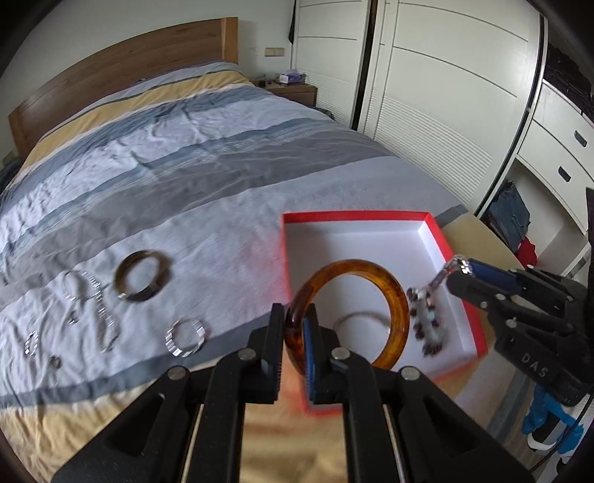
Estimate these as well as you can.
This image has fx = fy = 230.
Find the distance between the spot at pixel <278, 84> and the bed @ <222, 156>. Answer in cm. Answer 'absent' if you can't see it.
139.6
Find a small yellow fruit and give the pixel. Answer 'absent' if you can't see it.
absent
